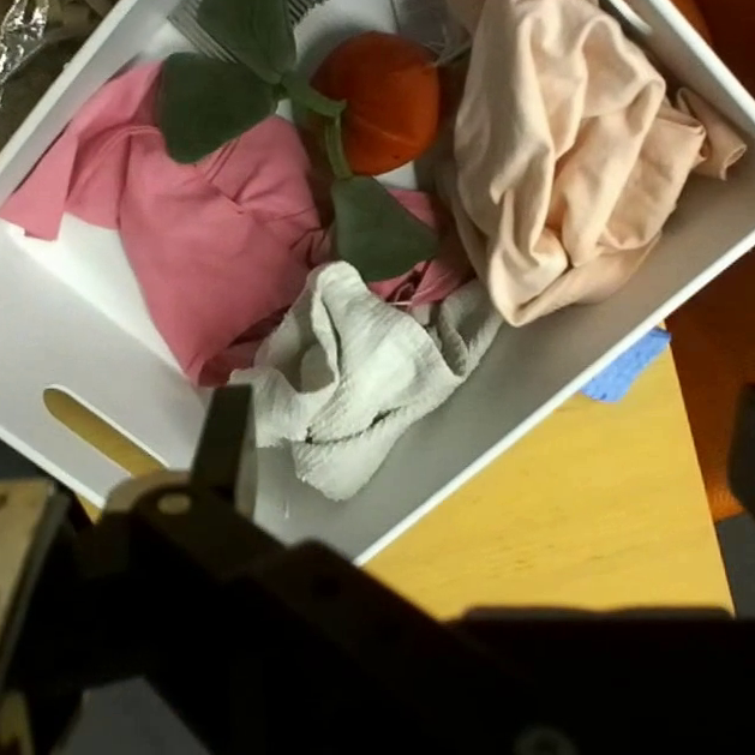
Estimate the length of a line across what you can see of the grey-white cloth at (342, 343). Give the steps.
Physical span ≈ 10.3 cm
Opposite edges: (294, 306), (430, 412)
Span in the image = √((430 - 294)² + (412 - 306)²) = 172 px
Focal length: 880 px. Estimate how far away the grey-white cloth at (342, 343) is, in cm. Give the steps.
Depth = focal length · physical span / span in the image = 880 · 10.3 / 172 = 52.7 cm
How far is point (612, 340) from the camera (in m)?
0.46
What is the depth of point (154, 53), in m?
0.53
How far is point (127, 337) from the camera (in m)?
0.60
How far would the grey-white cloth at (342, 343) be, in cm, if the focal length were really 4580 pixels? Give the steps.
Depth = focal length · physical span / span in the image = 4580 · 10.3 / 172 = 274.3 cm
